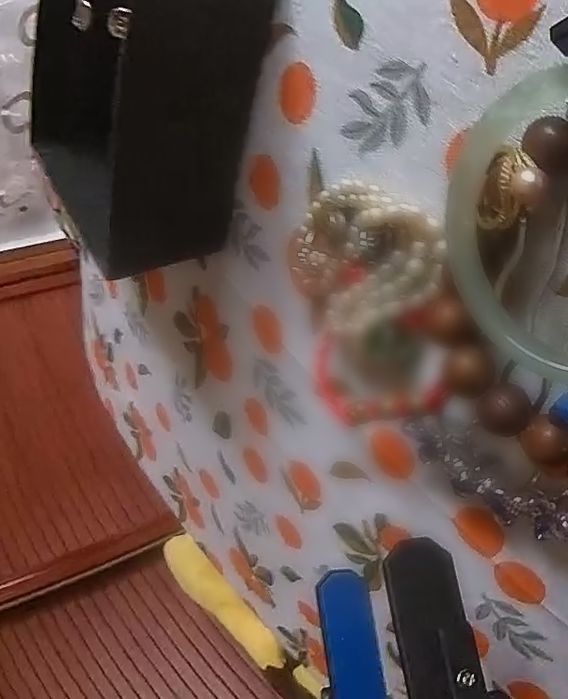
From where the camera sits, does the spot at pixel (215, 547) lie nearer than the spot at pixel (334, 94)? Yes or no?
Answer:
No
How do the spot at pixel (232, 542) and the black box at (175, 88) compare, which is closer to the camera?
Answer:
The black box at (175, 88)
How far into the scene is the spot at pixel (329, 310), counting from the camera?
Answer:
19.4 centimetres
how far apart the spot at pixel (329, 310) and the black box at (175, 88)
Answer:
9.2 centimetres
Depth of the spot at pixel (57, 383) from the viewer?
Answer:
113.2 centimetres
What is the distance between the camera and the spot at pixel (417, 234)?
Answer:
15.6 centimetres
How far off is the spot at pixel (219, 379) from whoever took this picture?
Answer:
29.7 centimetres
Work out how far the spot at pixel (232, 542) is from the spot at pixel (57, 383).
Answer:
87.3 centimetres
